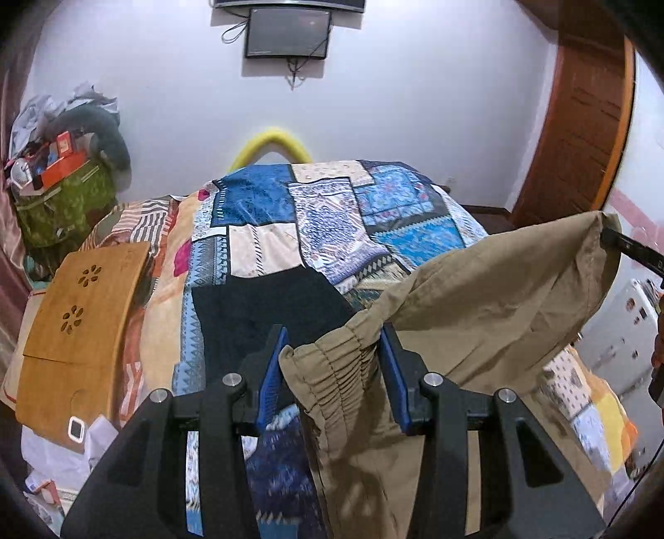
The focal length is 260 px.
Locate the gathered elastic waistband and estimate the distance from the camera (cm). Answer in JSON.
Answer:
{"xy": [336, 373], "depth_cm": 11.0}

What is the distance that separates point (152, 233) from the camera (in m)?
0.622

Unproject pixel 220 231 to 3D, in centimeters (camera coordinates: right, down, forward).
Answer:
(-24.6, -7.7, 51.6)

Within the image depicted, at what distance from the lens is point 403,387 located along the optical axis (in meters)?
0.075

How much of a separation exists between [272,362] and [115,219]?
0.904 metres

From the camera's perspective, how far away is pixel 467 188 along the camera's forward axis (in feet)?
5.905

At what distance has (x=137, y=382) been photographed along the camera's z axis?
0.315 metres

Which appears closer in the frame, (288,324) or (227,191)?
(288,324)

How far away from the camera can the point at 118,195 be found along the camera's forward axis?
1.107m

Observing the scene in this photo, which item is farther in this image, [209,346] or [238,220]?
[238,220]

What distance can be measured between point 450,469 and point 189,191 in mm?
1583

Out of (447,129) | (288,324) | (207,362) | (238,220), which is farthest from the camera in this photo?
(447,129)

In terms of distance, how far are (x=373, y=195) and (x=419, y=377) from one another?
2.052ft

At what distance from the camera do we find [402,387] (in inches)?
2.97

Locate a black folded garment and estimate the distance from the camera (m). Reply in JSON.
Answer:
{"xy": [266, 307], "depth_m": 0.421}

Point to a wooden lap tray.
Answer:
(79, 319)

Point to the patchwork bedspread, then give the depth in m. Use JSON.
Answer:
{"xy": [316, 207], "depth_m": 0.613}

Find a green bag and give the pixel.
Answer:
(62, 203)

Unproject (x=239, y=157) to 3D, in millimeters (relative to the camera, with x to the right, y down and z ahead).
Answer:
(-512, -602, 1238)

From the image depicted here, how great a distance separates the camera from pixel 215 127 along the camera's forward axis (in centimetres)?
109.3

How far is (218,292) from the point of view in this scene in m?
0.418

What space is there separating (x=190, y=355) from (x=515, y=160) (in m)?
2.556
